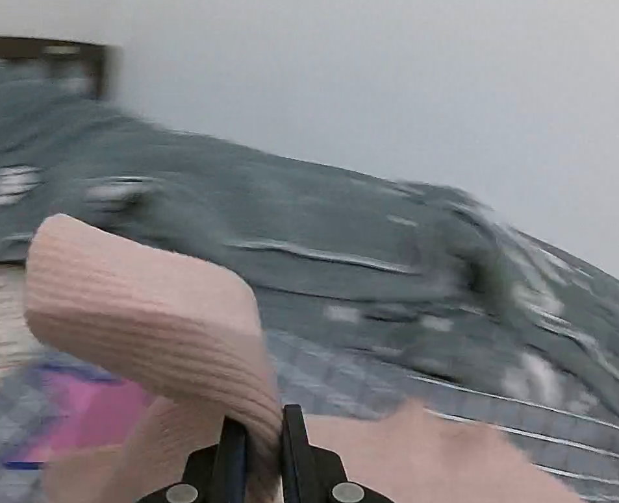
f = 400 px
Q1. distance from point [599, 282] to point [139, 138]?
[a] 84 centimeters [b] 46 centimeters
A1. a

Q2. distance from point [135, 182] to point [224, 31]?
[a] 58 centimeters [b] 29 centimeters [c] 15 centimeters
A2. a

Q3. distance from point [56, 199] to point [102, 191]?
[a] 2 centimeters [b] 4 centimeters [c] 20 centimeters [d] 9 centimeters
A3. d

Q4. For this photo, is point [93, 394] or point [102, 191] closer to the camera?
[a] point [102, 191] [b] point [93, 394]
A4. b

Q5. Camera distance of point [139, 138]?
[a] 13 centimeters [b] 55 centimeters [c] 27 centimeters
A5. b

